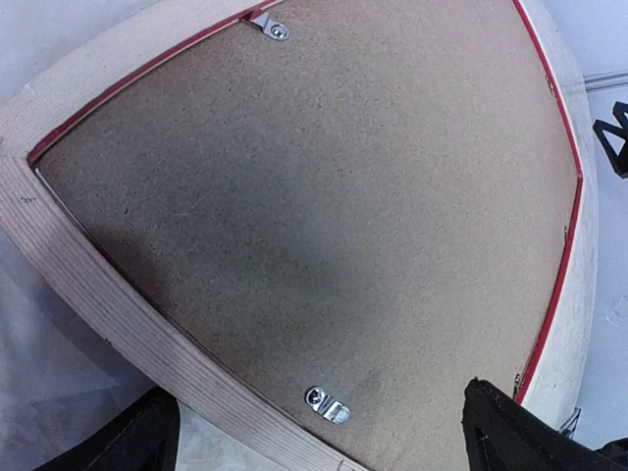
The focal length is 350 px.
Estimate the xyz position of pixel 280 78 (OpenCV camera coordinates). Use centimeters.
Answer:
(-1.2, -5.5, 11.2)

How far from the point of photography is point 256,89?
107 millimetres

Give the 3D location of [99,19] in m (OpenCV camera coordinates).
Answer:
(-0.071, -0.072, 0.083)

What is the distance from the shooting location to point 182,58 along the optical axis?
0.092 metres

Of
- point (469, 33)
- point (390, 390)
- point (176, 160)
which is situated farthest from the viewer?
point (469, 33)

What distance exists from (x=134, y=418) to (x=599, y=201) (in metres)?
0.835

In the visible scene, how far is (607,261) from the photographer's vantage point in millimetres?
517

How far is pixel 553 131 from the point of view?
0.295 meters

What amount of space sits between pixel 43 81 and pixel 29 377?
83mm

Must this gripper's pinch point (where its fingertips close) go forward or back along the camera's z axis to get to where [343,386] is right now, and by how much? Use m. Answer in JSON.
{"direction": "forward", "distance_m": 0.033}

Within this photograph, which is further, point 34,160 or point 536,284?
point 536,284

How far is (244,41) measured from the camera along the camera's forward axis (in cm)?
10.4

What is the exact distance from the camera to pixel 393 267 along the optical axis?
14.3cm

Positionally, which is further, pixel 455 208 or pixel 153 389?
pixel 455 208

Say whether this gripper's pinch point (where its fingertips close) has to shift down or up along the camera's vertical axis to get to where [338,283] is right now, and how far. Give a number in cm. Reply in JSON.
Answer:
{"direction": "up", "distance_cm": 3.4}

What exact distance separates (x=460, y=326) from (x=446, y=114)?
11.5 centimetres

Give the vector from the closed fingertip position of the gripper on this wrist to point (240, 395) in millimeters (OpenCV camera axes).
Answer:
(-24, -2, 3)

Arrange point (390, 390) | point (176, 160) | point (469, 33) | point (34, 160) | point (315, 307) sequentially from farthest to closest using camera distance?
point (469, 33) > point (390, 390) > point (315, 307) > point (176, 160) > point (34, 160)

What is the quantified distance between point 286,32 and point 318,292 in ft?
0.315

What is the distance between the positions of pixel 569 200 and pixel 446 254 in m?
0.280

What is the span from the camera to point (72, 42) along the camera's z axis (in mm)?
79

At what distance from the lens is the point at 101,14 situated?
8.3cm

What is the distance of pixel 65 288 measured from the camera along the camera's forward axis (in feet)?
0.228

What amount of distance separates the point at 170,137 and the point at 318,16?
0.080 m

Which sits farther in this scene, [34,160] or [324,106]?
[324,106]

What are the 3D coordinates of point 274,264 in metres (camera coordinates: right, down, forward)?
(-0.013, 0.009, 0.111)

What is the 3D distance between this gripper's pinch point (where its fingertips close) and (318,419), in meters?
0.033
